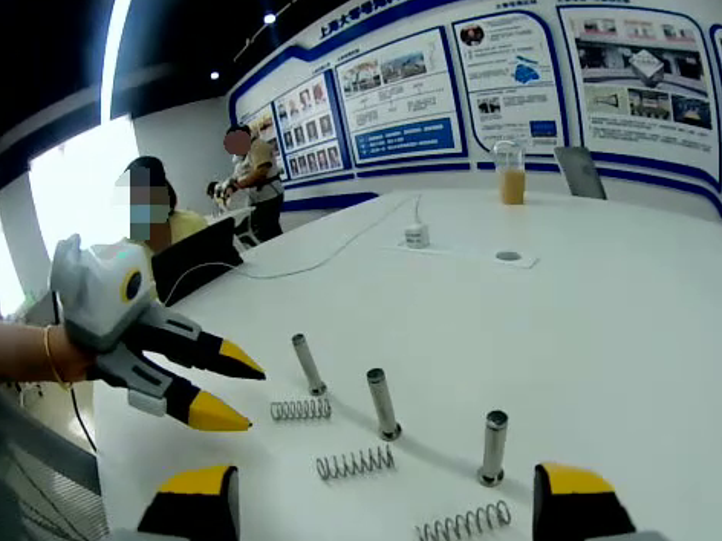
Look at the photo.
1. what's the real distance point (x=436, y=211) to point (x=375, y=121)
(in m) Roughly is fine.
I get 2.16 metres.
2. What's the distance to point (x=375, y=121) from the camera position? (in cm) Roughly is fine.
Somewhere near 264 centimetres.
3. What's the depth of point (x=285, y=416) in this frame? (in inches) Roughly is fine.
10 inches.
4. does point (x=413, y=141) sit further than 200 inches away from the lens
no
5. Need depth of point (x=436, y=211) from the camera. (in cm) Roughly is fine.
83 centimetres.
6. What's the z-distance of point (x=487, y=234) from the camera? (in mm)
582 millimetres or so.
